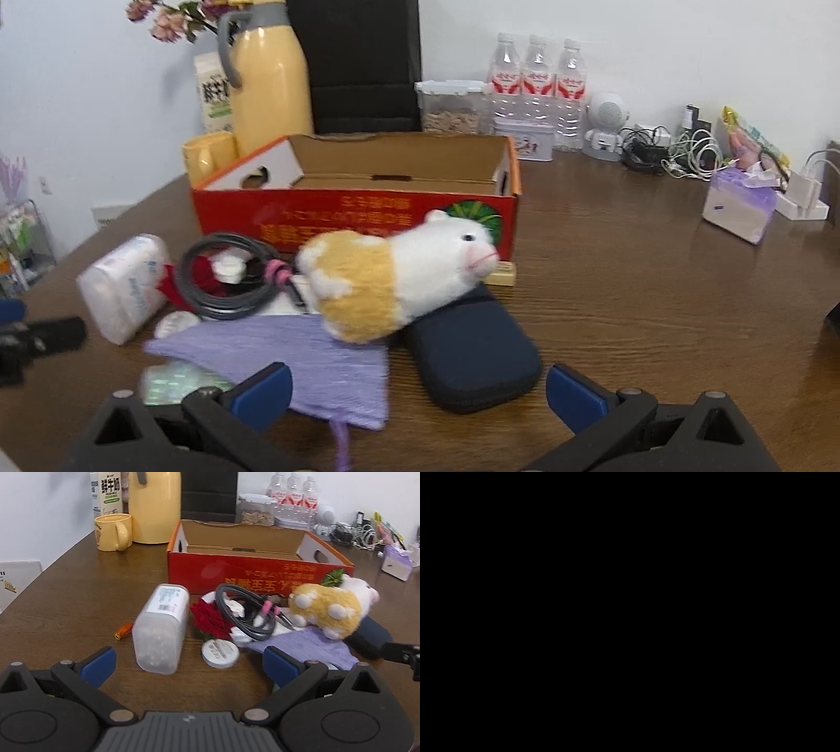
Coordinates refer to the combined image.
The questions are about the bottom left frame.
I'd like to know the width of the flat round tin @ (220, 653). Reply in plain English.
Edge to edge, the flat round tin @ (220, 653) spans 42 millimeters.
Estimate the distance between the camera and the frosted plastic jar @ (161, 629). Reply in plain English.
By my estimate, the frosted plastic jar @ (161, 629) is 204 millimeters from the camera.
